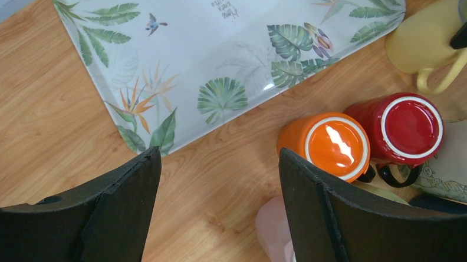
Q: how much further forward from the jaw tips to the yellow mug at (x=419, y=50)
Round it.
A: Still 0.21 m.
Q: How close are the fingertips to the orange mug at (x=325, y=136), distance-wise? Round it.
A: My estimate: 0.17 m.
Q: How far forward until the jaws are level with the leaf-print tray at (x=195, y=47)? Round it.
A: The leaf-print tray is 0.23 m ahead.
